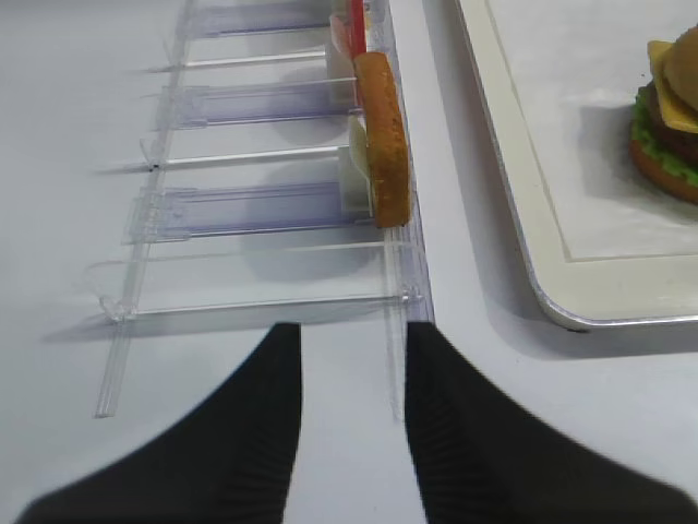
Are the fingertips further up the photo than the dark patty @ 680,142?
no
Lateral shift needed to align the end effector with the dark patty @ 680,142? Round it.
8 inches right
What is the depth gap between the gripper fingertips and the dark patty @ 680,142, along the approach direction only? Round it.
10 inches
